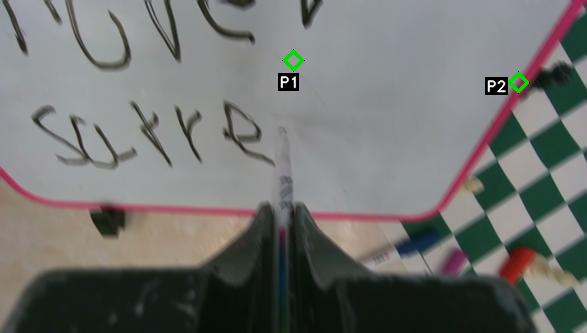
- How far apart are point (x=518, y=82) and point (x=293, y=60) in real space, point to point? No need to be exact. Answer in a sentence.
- The vector from point (x=518, y=82) to point (x=293, y=60) has a length of 13 cm.
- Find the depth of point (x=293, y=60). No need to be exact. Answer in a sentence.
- Along the camera's viewing axis, point (x=293, y=60) is 16 cm out.
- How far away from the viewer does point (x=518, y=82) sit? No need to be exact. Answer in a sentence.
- Point (x=518, y=82) lies at roughly 16 cm from the camera.
